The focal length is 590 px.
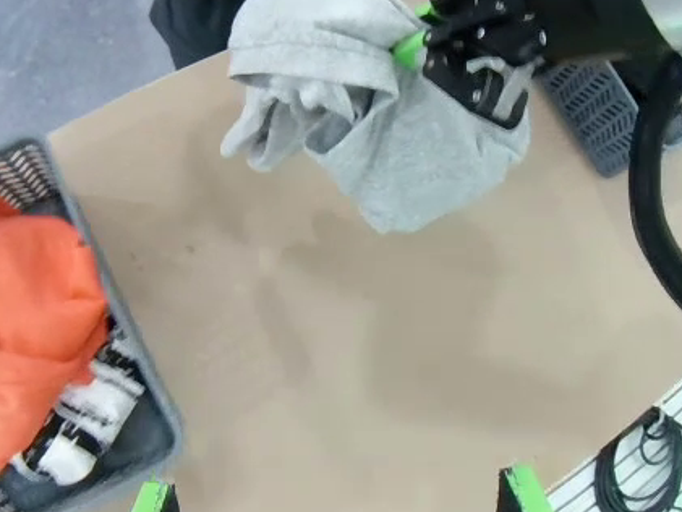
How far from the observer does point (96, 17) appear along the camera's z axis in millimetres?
1555

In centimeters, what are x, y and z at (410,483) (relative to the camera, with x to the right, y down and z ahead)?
(7.1, 22.8, 55.6)

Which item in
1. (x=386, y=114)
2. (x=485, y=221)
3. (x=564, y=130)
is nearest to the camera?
(x=386, y=114)

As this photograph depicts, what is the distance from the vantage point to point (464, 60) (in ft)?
0.927

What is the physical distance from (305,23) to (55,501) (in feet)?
1.582

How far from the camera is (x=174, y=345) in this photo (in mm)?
548

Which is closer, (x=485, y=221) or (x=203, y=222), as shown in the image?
(x=203, y=222)

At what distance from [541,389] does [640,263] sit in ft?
0.697

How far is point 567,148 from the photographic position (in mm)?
673

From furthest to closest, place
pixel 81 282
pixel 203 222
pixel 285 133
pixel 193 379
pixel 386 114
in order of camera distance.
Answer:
1. pixel 203 222
2. pixel 193 379
3. pixel 81 282
4. pixel 285 133
5. pixel 386 114

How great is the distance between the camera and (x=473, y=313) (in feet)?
1.989

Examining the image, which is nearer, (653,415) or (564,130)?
(564,130)

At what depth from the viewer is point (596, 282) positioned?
2.104ft

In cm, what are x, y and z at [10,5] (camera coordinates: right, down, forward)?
(-102.9, -80.8, 152.7)

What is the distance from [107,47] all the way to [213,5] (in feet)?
3.022

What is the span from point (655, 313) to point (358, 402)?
387 millimetres

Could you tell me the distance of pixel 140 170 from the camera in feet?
1.904

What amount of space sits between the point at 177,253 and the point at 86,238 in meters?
0.139

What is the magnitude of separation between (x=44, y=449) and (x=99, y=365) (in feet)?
0.294

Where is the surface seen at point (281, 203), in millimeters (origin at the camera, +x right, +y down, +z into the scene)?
(-61, -54, 597)

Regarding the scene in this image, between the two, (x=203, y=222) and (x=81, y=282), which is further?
(x=203, y=222)

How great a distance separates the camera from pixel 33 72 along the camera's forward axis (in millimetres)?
1490

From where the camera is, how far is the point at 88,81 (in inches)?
59.33
